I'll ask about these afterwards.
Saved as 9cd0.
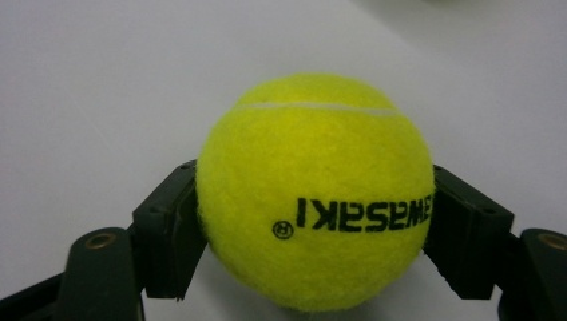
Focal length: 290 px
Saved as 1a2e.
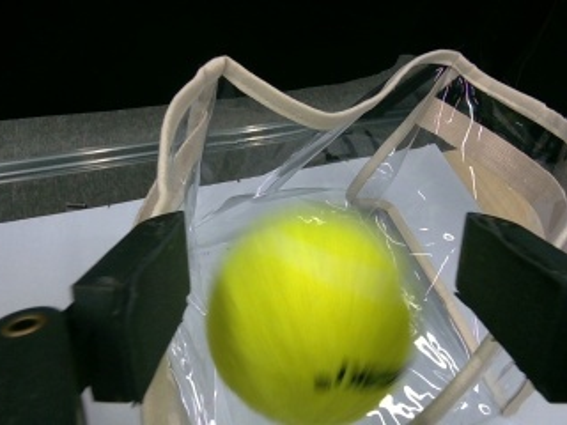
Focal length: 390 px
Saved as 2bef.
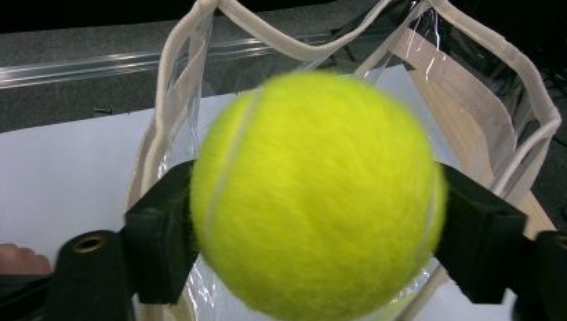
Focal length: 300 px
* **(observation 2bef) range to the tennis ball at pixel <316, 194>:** 6.0 cm
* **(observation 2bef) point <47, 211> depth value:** 28.8 cm
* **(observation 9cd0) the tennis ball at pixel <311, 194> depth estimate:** 5.7 cm
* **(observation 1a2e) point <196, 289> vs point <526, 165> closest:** point <526, 165>
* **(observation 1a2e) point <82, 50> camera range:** 99.4 cm
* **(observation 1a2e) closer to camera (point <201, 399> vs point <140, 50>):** point <201, 399>
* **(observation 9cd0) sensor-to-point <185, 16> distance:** 15.4 cm
